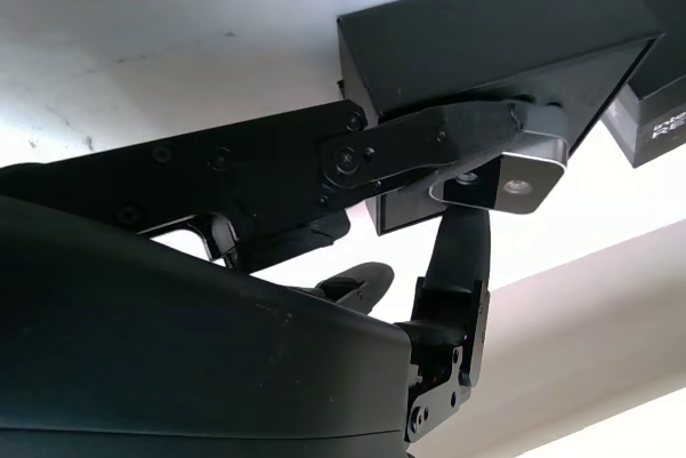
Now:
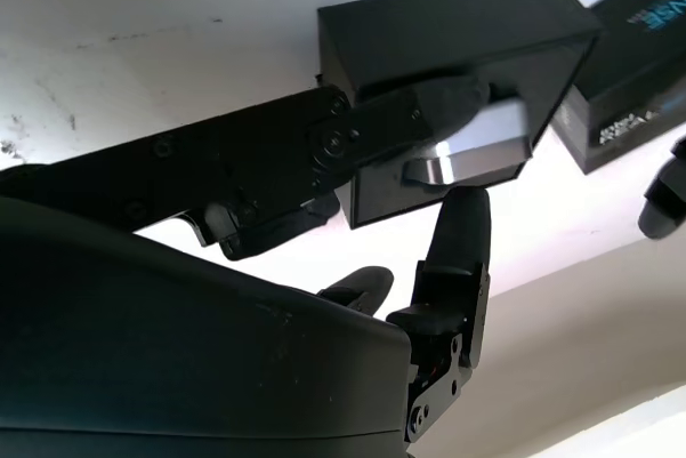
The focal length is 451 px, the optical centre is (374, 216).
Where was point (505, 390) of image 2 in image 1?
[540, 367]
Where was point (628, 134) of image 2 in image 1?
[685, 126]
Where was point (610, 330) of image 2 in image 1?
[652, 309]
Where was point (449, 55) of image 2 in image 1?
[481, 67]
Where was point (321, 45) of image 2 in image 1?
[341, 53]
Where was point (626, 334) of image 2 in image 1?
[670, 313]
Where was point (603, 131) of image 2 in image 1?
[656, 127]
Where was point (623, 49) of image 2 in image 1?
[685, 41]
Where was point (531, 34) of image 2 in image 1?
[576, 38]
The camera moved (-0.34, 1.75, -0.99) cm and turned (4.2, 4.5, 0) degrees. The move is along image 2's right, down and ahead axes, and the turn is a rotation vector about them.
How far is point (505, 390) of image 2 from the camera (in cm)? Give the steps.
Same point in image 1: (540, 367)
Lens distortion: small
With the camera's turn undone = (540, 367) rotated by (-4.2, -4.5, 0) degrees = (505, 400)
Parallax in y = 400 − 390 = 10 px
Pixels from centre = 400 − 216 = 184 px
Depth = (focal length × move down − pixels from centre × move ahead) ÷ parallax = (451 × 1.75 − 184 × (-0.99)) ÷ 10 = (789.25 − (-182.16)) ÷ 10 = 971.41 ÷ 10 = 97.1 cm
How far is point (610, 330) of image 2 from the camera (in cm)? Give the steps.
Same point in image 1: (652, 309)
Lens distortion: small
With the camera's turn undone = (652, 309) rotated by (-4.2, -4.5, 0) degrees = (610, 339)
Parallax in y = 339 − 330 = 9 px, too small to triangulate
Estimated depth ≈ 103.1 cm
